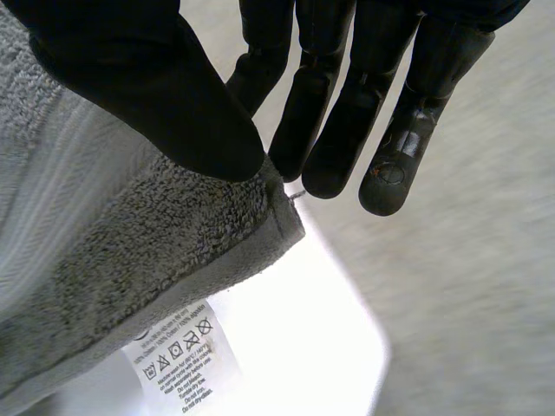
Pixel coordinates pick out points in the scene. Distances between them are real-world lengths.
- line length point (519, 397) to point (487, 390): 5cm
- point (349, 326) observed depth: 65cm
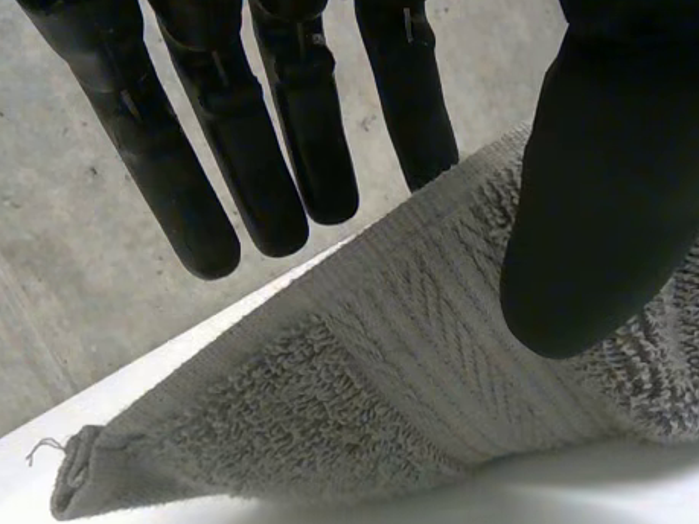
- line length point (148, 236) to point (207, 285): 7cm
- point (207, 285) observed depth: 55cm
